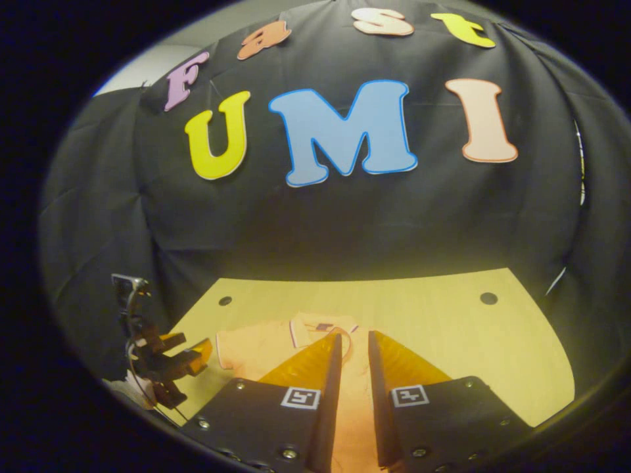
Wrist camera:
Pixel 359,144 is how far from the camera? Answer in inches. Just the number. 19.4
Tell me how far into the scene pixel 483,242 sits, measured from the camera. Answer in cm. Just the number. 49.1
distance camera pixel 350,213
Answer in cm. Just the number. 57.8
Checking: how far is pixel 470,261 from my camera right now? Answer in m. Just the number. 0.527
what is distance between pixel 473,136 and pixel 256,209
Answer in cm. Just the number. 68.2
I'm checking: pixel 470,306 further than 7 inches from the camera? yes
